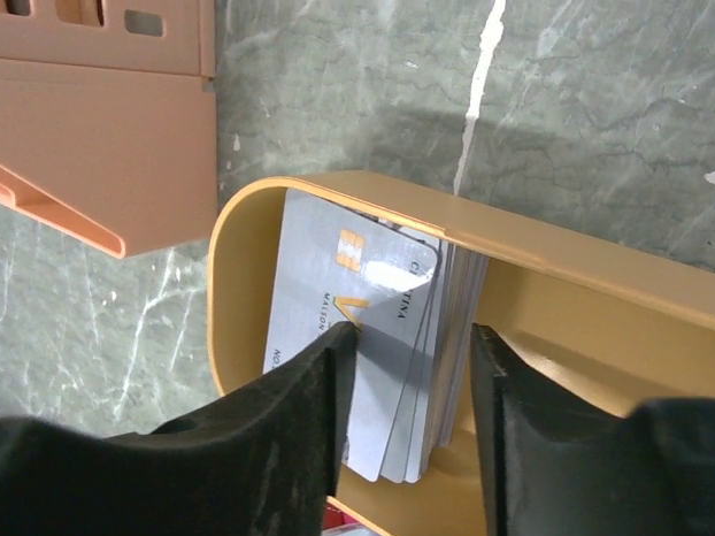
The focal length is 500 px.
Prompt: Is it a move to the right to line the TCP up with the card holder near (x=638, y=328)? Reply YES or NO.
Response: YES.

